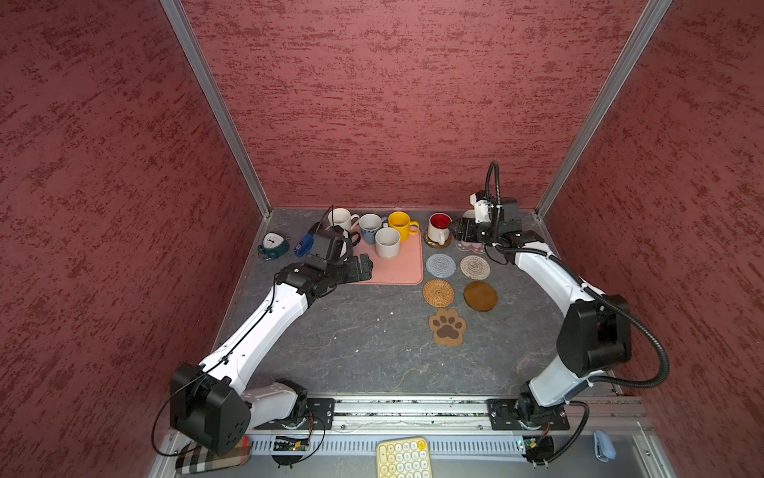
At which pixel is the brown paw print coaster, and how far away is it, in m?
(448, 328), 0.912 m
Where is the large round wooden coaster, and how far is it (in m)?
(480, 296), 0.978 m
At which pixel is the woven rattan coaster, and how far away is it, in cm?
(438, 293), 98.4 cm
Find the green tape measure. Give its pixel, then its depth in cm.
(274, 245), 106.3 cm
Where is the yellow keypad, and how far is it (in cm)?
(408, 453), 69.0 cm
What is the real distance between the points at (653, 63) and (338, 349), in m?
1.151
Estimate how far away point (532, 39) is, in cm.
76.7
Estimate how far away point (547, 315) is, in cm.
93.9
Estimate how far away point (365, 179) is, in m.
1.149
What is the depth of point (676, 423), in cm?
68.1
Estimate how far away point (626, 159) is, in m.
0.827
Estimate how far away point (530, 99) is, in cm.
89.8
